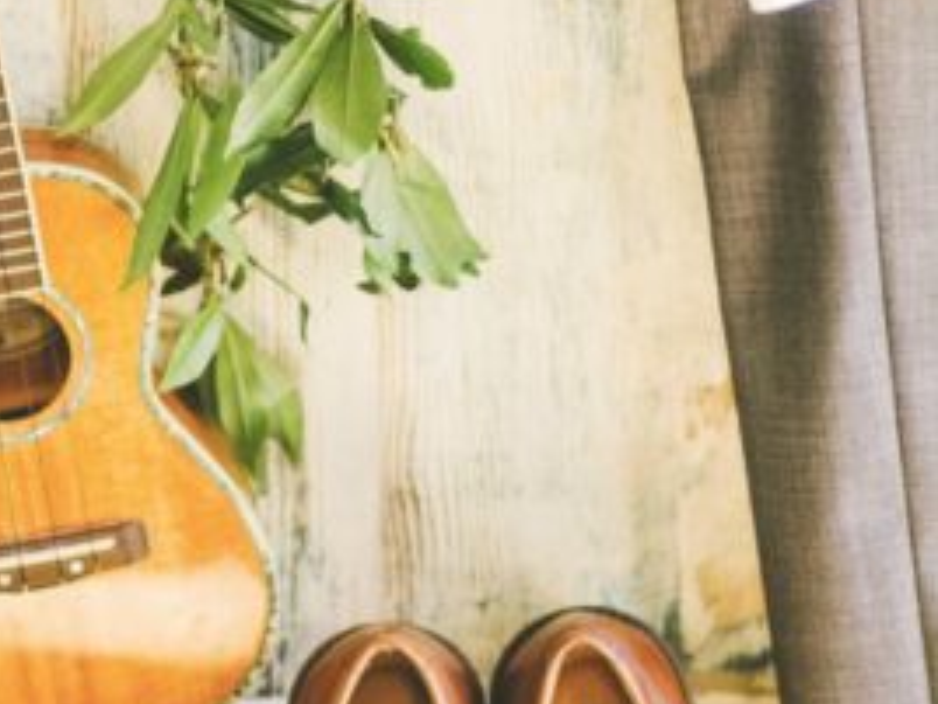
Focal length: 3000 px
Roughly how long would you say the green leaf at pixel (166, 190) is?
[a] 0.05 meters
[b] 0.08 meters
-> b
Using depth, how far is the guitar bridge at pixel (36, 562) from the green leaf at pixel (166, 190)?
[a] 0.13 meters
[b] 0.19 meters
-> b
